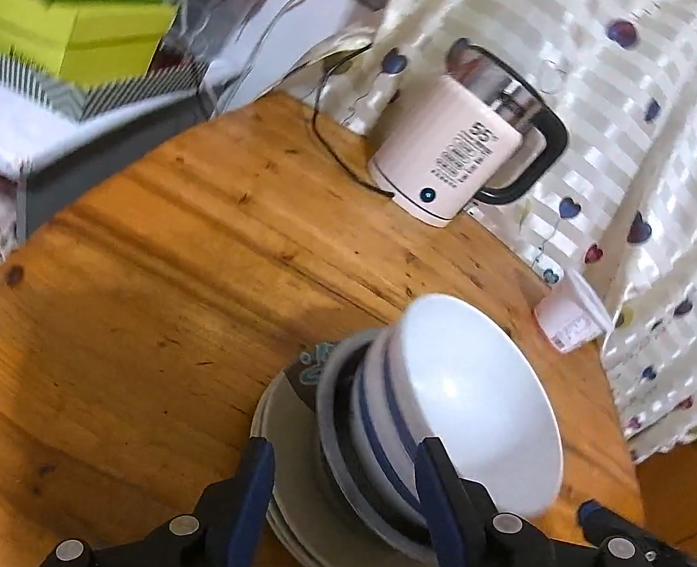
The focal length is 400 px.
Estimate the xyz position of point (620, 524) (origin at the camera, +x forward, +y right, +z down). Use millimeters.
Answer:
(126, 129, 104)

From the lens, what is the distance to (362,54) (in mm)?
583

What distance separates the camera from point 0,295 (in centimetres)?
15.9

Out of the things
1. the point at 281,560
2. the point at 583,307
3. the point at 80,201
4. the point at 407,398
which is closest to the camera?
the point at 407,398

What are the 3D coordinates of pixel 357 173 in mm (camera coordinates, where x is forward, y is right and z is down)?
(519, 12, -148)

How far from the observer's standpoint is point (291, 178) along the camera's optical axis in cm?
40.7

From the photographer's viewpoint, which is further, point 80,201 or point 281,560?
point 80,201

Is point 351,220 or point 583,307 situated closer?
point 351,220

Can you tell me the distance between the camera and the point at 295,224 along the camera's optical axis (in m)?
0.353

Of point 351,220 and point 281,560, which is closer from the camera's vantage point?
point 281,560

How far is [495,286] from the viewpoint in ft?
1.757

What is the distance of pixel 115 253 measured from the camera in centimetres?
22.4

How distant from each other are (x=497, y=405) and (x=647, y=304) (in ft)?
2.481

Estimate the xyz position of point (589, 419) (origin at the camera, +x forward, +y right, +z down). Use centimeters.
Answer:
(46.0, 34.3, 17.8)

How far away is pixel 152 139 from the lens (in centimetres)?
45.7

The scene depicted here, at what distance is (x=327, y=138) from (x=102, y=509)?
0.533 metres

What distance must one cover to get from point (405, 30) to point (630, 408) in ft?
3.642

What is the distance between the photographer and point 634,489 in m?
0.425

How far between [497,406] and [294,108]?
20.87 inches

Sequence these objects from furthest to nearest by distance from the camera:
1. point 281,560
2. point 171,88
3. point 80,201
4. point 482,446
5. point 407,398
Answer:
point 171,88, point 80,201, point 482,446, point 281,560, point 407,398

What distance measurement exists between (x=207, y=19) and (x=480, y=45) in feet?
1.316

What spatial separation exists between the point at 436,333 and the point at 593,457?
1.304 ft

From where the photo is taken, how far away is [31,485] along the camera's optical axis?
0.115 metres
